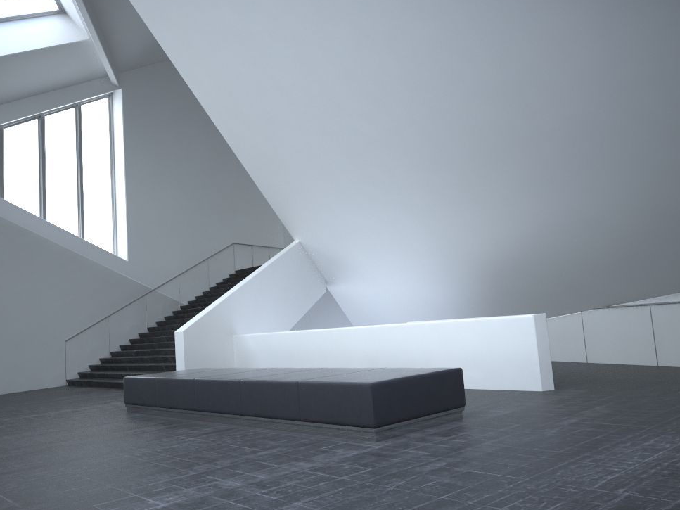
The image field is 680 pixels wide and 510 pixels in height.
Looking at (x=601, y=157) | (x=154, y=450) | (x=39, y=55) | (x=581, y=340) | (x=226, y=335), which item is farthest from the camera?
(x=39, y=55)

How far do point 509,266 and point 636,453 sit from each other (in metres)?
8.41

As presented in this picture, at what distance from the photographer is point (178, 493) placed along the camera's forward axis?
4.69 m

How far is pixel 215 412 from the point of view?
820cm

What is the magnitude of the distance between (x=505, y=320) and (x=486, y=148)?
9.80 feet

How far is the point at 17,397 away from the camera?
15.1m

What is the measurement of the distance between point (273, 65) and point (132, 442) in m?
7.65

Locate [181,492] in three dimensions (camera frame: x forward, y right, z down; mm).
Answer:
(4733, -1198, 1787)

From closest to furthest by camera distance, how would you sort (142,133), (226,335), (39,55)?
1. (226,335)
2. (39,55)
3. (142,133)

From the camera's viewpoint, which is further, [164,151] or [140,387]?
[164,151]

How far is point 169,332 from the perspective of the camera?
1886 centimetres

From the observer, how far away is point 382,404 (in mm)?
6164

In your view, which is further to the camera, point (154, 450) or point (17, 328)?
point (17, 328)

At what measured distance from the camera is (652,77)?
25.0 feet

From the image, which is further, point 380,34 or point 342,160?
point 342,160

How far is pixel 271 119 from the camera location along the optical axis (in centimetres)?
1372

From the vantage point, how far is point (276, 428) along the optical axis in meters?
7.25

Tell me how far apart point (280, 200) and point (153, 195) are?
6756 mm

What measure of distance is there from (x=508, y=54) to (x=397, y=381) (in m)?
4.95

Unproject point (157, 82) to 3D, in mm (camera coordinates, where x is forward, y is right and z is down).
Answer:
(22437, -6575, -6198)

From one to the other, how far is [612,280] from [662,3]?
5787 mm

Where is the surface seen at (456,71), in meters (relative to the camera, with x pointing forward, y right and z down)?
(9.39, 1.77, -2.78)

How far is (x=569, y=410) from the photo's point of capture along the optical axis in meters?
7.04
